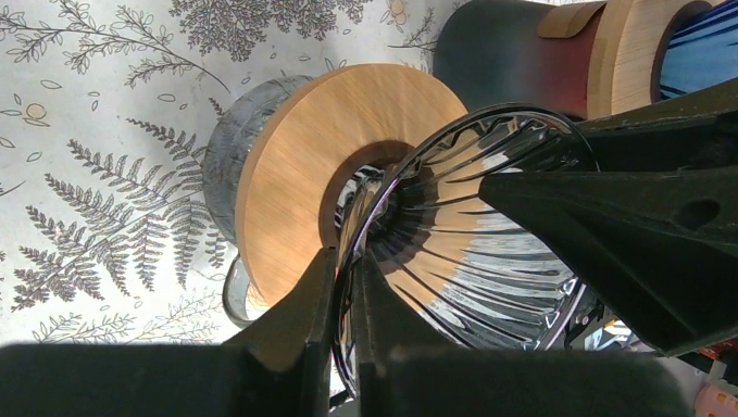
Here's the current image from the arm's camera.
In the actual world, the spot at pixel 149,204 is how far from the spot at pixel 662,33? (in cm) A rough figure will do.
26 centimetres

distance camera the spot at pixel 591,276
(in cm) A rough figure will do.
16 centimetres

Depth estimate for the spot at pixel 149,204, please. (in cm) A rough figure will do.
25 centimetres

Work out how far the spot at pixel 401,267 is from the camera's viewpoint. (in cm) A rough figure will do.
21 centimetres

